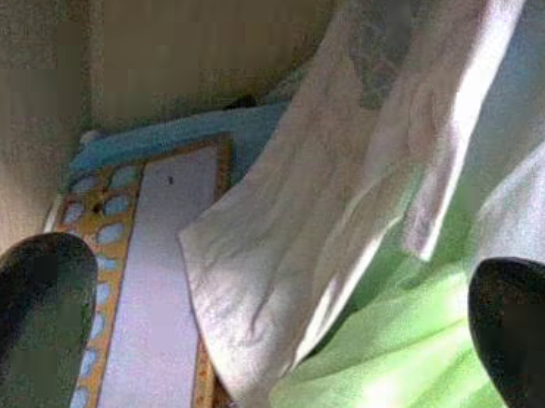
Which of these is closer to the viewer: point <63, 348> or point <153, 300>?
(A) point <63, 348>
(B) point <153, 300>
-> A
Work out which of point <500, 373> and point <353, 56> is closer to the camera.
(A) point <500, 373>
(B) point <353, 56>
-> A
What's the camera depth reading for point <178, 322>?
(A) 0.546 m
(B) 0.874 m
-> A
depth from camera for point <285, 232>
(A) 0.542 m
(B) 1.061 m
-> A
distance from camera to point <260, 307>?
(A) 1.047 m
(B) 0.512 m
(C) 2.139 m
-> B
